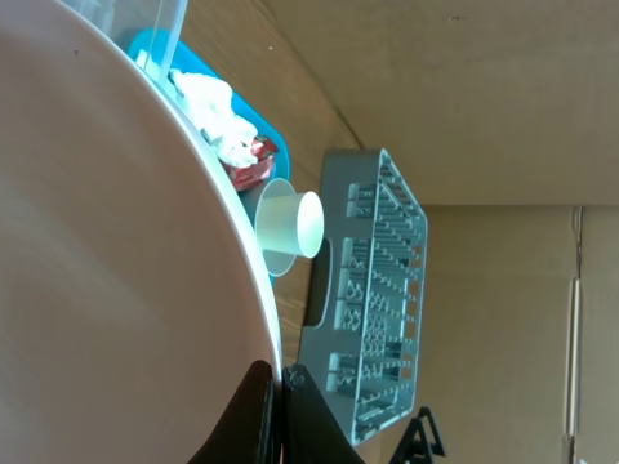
In this picture, how far from the camera is the plate near (32, 258)? No need to be exact. Tell me briefly.
Close to 5in.
From the point at (519, 88), how far is the plate near (32, 258)? No need to be exact. Tell me briefly.
Roughly 29in in a straight line.
What depth would a depth sensor at the camera report for the point at (414, 366)? No need to be exact. Tell me briefly.
The point at (414, 366) sits about 42in away.
